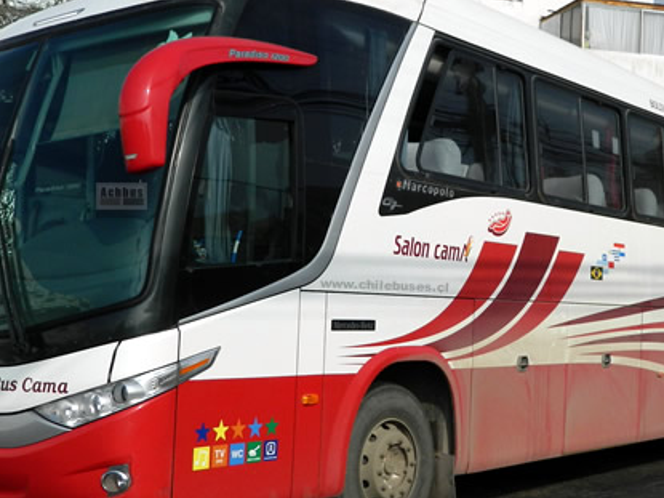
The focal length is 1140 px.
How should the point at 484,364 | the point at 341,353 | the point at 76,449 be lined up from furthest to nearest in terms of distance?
the point at 484,364 > the point at 341,353 > the point at 76,449

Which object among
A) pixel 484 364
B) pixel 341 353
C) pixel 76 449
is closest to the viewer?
pixel 76 449

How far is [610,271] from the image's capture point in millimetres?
9897

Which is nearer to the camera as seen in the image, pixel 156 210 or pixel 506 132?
pixel 156 210

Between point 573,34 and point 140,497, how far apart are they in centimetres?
3256

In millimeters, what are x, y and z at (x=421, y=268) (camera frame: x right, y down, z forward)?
(591, 126, 7520)

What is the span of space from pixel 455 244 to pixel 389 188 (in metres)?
0.84

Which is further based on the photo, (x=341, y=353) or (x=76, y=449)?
(x=341, y=353)

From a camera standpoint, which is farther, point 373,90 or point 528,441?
point 528,441

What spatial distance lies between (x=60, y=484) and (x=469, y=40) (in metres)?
4.25

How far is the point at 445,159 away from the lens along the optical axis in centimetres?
773

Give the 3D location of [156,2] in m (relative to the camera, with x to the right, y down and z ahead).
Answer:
(-1.04, -1.45, 6.69)

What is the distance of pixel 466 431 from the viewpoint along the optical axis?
801 centimetres

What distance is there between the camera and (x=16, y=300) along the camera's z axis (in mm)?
6095

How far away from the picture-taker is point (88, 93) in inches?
258

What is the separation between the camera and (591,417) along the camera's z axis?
31.7 feet

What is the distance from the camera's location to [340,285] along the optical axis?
22.6ft

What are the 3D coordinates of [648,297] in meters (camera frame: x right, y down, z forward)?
(2.96, 0.45, 10.62)

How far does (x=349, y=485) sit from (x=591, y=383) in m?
3.37

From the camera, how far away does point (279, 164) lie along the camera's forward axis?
654 centimetres

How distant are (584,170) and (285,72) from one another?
380cm

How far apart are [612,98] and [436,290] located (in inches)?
137

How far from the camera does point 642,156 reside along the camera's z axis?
34.7ft
